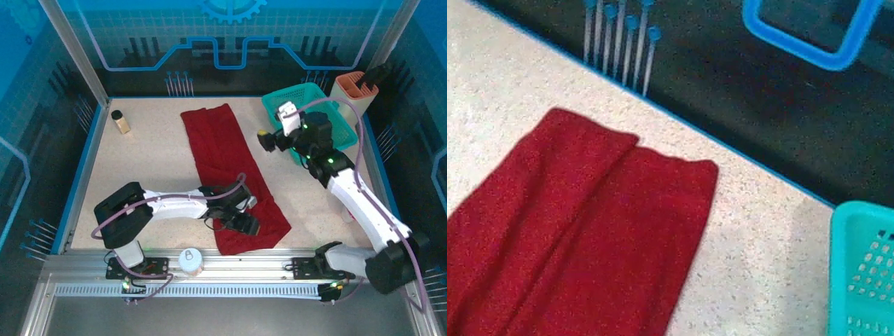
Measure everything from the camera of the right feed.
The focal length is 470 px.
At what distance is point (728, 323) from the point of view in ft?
1.386

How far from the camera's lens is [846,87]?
0.493 meters

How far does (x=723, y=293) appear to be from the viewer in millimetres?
444

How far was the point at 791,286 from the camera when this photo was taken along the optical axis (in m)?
0.461

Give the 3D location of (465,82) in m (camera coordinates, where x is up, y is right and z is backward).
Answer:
(0.108, -0.262, -0.620)

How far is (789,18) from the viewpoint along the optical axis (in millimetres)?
495

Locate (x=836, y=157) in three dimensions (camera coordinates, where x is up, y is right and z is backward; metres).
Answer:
(0.012, 0.192, -0.539)

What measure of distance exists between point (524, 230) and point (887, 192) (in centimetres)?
39.1

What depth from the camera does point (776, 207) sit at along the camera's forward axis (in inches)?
21.16

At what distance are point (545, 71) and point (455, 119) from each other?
0.145m

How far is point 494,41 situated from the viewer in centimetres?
69.8

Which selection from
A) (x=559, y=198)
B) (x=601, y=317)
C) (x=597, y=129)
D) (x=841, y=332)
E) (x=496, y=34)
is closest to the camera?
(x=841, y=332)

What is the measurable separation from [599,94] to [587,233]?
0.242 metres

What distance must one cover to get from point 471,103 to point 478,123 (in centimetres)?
4.1

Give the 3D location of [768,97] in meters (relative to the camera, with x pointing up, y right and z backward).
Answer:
(0.082, 0.116, -0.555)

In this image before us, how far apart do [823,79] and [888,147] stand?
100 mm

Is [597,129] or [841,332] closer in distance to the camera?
[841,332]

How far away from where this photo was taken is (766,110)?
56.5cm

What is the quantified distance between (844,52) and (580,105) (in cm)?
32.7

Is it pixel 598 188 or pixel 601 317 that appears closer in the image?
pixel 601 317

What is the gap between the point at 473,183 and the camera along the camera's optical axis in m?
0.501

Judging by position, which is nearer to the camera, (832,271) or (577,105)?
(832,271)

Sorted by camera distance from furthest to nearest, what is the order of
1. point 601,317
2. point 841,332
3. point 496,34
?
point 496,34 > point 601,317 > point 841,332
